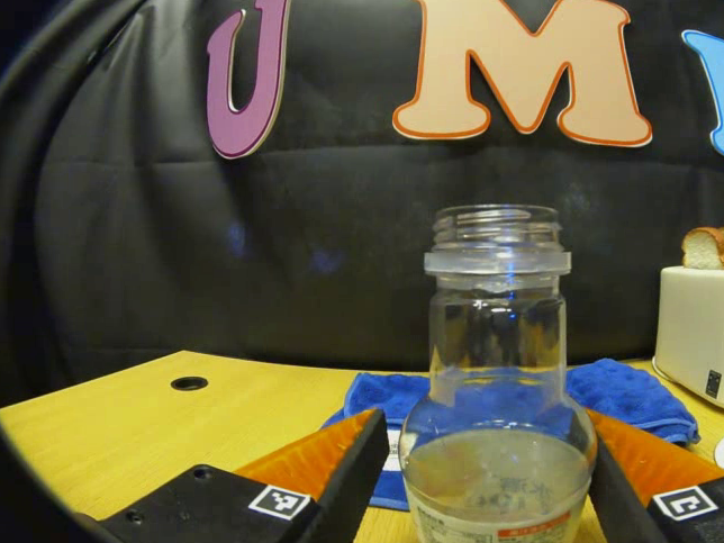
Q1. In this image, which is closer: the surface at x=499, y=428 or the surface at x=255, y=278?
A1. The closer one is the surface at x=499, y=428.

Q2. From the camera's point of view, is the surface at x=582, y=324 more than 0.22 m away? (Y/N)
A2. Y

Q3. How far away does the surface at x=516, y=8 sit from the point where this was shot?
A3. Its depth is about 0.349 m.

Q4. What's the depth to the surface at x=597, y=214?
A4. 0.368 m from the camera.

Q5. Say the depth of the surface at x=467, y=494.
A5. I'd say 0.081 m.

